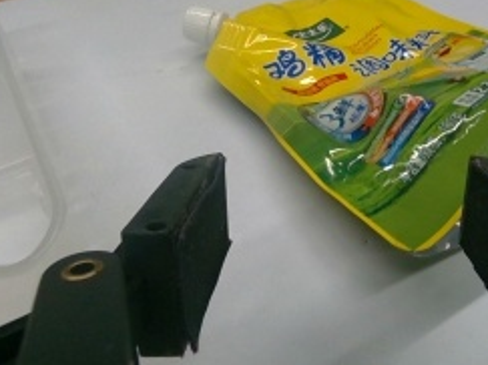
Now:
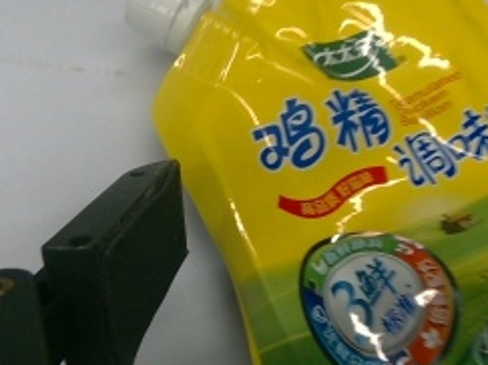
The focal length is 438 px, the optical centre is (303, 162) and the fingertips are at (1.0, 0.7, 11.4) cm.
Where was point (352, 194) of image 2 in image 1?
[326, 85]
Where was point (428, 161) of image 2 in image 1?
[372, 66]
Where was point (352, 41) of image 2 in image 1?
[315, 26]
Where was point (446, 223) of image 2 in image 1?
[382, 80]
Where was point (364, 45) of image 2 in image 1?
[323, 26]
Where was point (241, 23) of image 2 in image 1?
[246, 23]
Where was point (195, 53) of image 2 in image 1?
[223, 37]
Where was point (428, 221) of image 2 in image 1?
[372, 84]
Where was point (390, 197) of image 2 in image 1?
[350, 83]
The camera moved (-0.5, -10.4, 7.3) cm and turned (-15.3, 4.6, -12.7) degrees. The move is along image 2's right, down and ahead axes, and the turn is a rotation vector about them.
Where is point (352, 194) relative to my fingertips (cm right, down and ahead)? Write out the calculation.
In image 1: (326, 85)
Lens distortion: small
Without the rotation = (326, 85) rotated by (15.3, -4.6, 12.7) degrees = (323, -40)
Shift in y = -40 − 194 = -234 px
Pixels from centre = -40 − 162 = -202 px
Depth = (focal length × move down − pixels from centre × move ahead) / shift = (438 × (-10.4) − (-202) × 7.3) / (-234) = (-4555.2 − (-1474.6)) / (-234) = -3080.6 / (-234) = 13.2 cm
Right of the camera = (x − centre x) × depth / focal length = (352 − 303) × 13.2 / 438 = 1.5 cm
Down from the camera = (y − centre y) × depth / focal length = (194 − 162) × 13.2 / 438 = 1.0 cm
Offset = (right, down, depth) − fingertips = (1.5, 1.0, 13.2) − (1.0, 0.7, 11.4) = (0.5, 0.3, 1.8) cm
Would the fingertips close on that exact spot? no
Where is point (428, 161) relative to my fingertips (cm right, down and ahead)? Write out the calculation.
In image 1: (372, 66)
Lens distortion: small
Without the rotation = (372, 66) rotated by (15.3, -4.6, 12.7) degrees = (376, -49)
Shift in y = -49 − 161 = -210 px
Pixels from centre = -49 − 162 = -211 px
Depth = (focal length × move down − pixels from centre × move ahead) / shift = (438 × (-10.4) − (-211) × 7.3) / (-210) = (-4555.2 − (-1540.3)) / (-210) = -3014.9 / (-210) = 14.4 cm
Right of the camera = (x − centre x) × depth / focal length = (428 − 303) × 14.4 / 438 = 4.1 cm
Down from the camera = (y − centre y) × depth / focal length = (161 − 162) × 14.4 / 438 = 0.0 cm
Offset = (right, down, depth) − fingertips = (4.1, 0.0, 14.4) − (1.0, 0.7, 11.4) = (3.1, -0.7, 3.0) cm
Would the fingertips close on that exact spot? no
